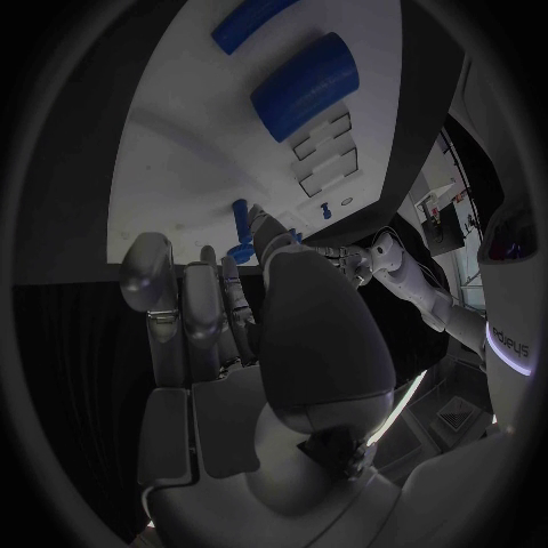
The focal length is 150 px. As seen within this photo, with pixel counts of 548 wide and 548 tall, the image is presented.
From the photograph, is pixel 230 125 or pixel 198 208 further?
pixel 198 208

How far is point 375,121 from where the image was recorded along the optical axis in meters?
0.103

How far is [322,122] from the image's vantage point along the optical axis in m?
0.095

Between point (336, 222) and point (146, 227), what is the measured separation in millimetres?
372

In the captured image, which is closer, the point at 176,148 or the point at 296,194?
the point at 176,148

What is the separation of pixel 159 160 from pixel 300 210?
0.214 m

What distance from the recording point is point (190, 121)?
7.7 centimetres

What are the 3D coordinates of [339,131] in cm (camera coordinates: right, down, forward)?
(6.0, -9.8, 10.3)

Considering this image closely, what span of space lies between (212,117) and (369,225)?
0.578 meters

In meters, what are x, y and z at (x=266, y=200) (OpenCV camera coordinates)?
(-0.004, -0.070, 0.175)

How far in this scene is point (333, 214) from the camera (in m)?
0.293

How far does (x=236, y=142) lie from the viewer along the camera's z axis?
0.107 metres

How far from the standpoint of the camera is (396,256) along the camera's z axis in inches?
14.10

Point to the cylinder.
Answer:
(304, 86)

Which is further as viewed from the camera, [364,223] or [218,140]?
[364,223]

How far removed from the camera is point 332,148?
0.391ft

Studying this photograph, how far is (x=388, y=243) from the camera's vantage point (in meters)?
0.346

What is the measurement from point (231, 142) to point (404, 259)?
1.698ft

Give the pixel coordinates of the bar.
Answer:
(259,21)
